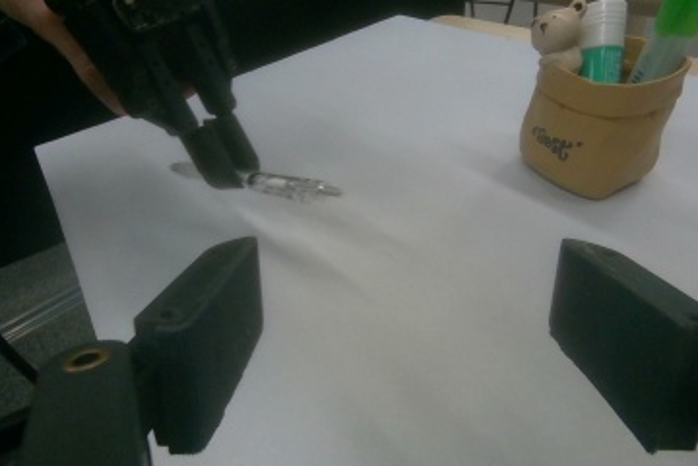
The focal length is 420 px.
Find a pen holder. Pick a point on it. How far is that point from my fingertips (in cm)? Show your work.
Where the fingertips would meet: pixel (400, 265), depth: about 11.2 cm
Pen holder: pixel (592, 129), depth: about 24.0 cm
Ahead = object depth - fingertip depth = 24.0 - 11.2 = 12.8 cm
Right of the fingertips: about 12.0 cm
Down from the fingertips: about -6.9 cm
Straight-line distance = sqrt(ahead^2 + right^2 + down^2) = sqrt(12.8^2 + 12.0^2 + (-6.9)^2) = 18.9 cm
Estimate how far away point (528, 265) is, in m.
0.238
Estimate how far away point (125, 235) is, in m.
0.301
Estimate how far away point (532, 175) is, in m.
0.297
